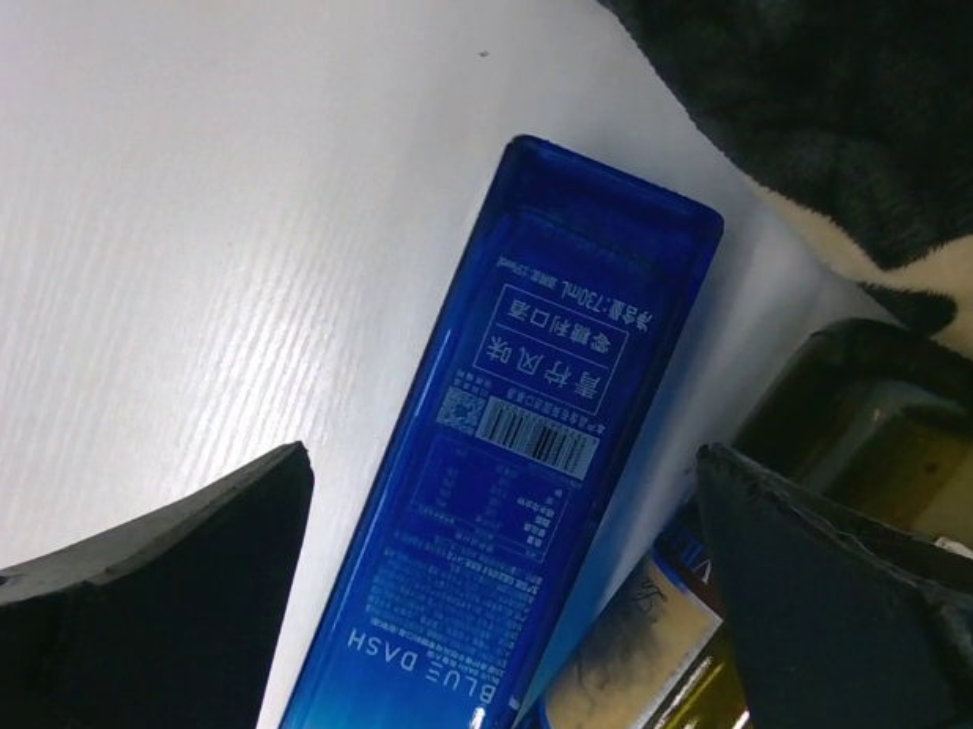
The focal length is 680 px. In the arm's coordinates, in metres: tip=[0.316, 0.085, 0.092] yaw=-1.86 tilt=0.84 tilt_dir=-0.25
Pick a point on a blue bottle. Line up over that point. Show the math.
Blue bottle: pixel (537, 457)
Spot straight below the gripper: (506, 440)
Offset right in the image ≈ 0.008 m
Offset up in the image ≈ -0.004 m
Image right, in the arm's axes = (cos(yaw), sin(yaw)) = (cos(-1.86), sin(-1.86)) = (-0.285, -0.958)
Image up, in the arm's axes = (-sin(yaw), cos(yaw)) = (0.958, -0.285)
Move = offset right * image right + offset up * image up = 0.008 * (-0.285, -0.958) + (-0.004) * (0.958, -0.285) = (-0.006, -0.007) m
Target = tip + move = (0.316, 0.085) + (-0.006, -0.007) = (0.310, 0.078) m
Length of the move = sqrt((-0.006)^2 + (-0.007)^2) = 0.009 m
Already lined up (within 0.02 m)? 0.009 < 0.02, so yes
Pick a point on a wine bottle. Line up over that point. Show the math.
Wine bottle: pixel (868, 457)
Spot straight below the gripper: (506, 440)
Offset right in the image ≈ 0.090 m
Offset up in the image ≈ -0.002 m
Image right, in the arm's axes = (cos(yaw), sin(yaw)) = (cos(-1.86), sin(-1.86)) = (-0.285, -0.958)
Image up, in the arm's axes = (-sin(yaw), cos(yaw)) = (0.958, -0.285)
Move = offset right * image right + offset up * image up = 0.090 * (-0.285, -0.958) + (-0.002) * (0.958, -0.285) = (-0.028, -0.086) m
Target = tip + move = (0.316, 0.085) + (-0.028, -0.086) = (0.288, -0.001) m
Length of the move = sqrt((-0.028)^2 + (-0.086)^2) = 0.090 m
Already lined up (within 0.02 m)? 0.090 >= 0.02, so no
